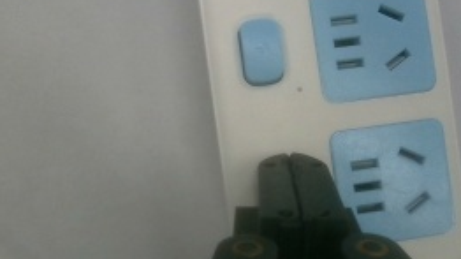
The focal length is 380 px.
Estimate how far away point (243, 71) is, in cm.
10.8
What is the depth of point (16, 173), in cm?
13.1
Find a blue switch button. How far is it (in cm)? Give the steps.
Location: (261, 51)
Endpoints: (259, 18), (263, 85)
Size in pixels = sqrt((263 - 259)^2 + (85 - 18)^2) = 67 px
Actual size ≈ 1.9 cm
Depth = focal length * actual size / size in pixels = 380 * 1.9 / 67 = 10.8 cm
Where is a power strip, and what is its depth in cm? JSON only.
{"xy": [229, 81], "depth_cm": 10.8}
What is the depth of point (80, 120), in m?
0.132
